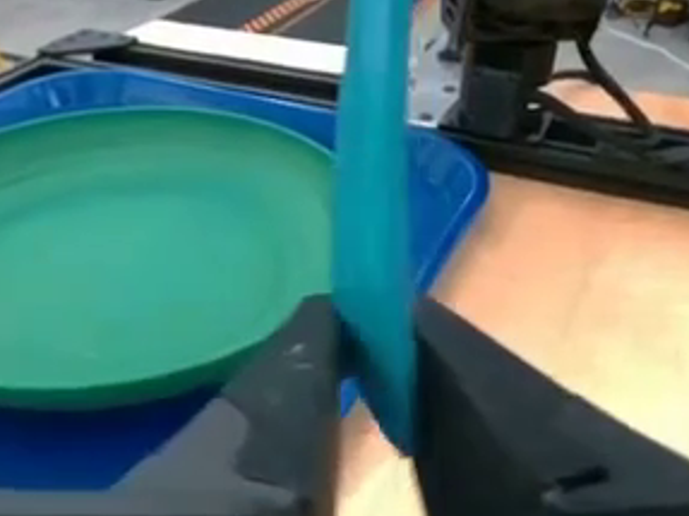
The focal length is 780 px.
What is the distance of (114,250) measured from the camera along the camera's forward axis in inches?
16.21

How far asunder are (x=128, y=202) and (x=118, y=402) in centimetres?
18.4

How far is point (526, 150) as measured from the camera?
0.499 metres

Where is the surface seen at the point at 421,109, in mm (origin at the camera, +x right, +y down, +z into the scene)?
(53, -105, 547)

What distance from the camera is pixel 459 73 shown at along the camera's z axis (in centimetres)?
56.2

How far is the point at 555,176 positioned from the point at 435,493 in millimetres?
434

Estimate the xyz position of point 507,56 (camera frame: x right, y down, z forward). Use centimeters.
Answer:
(10.1, -12.5, 48.3)

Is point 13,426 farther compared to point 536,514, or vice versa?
point 13,426

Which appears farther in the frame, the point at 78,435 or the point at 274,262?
the point at 274,262

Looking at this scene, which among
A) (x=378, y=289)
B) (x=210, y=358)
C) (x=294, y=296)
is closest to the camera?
(x=378, y=289)

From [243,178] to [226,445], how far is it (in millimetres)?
395

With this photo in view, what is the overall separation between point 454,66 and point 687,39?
10.357 ft

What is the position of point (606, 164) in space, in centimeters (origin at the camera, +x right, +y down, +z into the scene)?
(15.9, -5.8, 48.5)

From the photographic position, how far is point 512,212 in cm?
47.2

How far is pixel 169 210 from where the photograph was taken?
0.442 metres

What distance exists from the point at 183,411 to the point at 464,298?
6.05 inches

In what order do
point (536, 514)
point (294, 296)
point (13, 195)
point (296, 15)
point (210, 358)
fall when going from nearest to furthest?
point (536, 514)
point (210, 358)
point (294, 296)
point (13, 195)
point (296, 15)

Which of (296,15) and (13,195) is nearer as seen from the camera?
(13,195)

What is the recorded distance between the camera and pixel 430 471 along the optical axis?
0.087m

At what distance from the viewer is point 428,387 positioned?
0.287ft

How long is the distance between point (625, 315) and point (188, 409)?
0.216m

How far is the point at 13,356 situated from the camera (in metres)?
0.339

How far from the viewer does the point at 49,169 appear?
454 mm
